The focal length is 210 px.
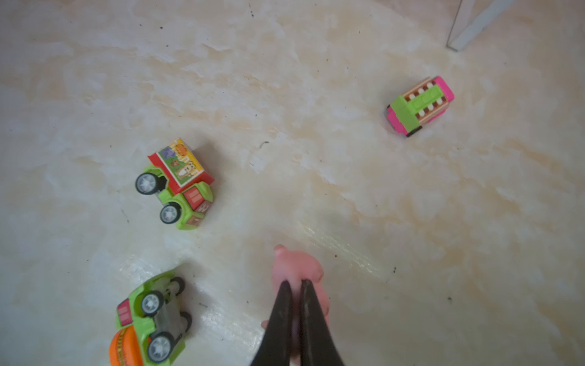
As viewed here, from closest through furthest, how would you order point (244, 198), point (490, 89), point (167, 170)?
point (167, 170) → point (244, 198) → point (490, 89)

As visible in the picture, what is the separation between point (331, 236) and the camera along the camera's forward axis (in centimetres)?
15.6

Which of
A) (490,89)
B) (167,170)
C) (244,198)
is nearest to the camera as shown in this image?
(167,170)

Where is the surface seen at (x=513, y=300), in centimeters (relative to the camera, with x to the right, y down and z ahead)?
(16.5, 9.0, 15.5)

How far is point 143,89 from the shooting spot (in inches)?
6.65

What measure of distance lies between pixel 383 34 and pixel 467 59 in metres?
0.083

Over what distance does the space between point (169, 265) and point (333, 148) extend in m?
0.148

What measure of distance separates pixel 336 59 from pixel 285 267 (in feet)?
0.551

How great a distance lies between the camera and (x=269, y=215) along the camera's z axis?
0.513ft

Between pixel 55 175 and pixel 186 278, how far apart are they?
12.4 cm

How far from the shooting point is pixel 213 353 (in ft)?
0.453

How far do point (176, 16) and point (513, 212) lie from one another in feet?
1.077

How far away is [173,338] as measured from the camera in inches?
4.55

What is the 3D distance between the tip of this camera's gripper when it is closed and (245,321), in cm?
7.5

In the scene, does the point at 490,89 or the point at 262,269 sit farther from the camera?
the point at 490,89

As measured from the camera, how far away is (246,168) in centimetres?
16.2

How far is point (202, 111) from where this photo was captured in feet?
0.552

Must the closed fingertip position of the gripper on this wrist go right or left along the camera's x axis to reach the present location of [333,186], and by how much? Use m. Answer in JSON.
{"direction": "right", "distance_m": 0.031}

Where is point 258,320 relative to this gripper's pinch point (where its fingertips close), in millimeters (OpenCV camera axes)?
(-25, 46, 49)

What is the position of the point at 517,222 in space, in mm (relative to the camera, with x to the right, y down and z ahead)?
(181, 37, 166)

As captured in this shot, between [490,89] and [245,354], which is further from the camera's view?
[490,89]

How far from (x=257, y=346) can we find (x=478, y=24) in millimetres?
284

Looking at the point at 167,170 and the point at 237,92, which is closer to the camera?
the point at 167,170

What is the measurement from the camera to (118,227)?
14.9cm

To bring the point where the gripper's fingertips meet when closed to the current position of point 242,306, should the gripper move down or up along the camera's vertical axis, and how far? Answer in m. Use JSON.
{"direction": "down", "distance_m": 0.037}

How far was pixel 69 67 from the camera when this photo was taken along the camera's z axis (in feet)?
0.553

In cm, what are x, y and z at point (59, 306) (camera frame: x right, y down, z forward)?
(-15.9, 8.4, 13.8)
